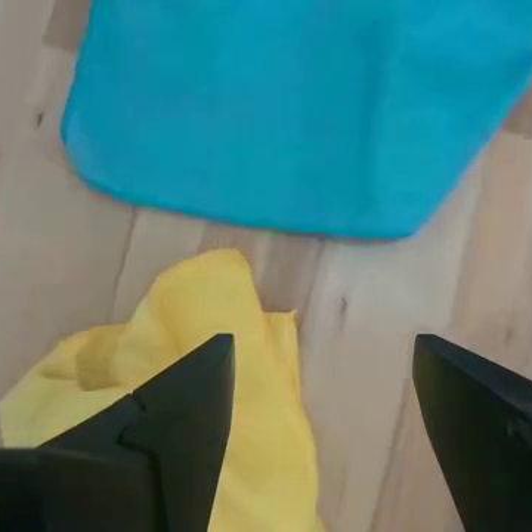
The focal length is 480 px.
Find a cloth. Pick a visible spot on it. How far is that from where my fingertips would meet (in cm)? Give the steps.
Where the fingertips would meet: at (326, 351), depth ≈ 10.9 cm
Cloth: at (293, 116), depth ≈ 31.9 cm
Forward = object depth − fingertip depth = 31.9 − 10.9 = 21.0 cm
Right of the fingertips ≈ -0.2 cm
Down from the fingertips ≈ -12.1 cm
Distance = √(forward² + right² + down²) = √(21.0² + (-0.2)² + (-12.1)²) = 24.2 cm
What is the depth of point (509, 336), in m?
0.33
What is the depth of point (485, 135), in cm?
32.4
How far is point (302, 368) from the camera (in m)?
0.32
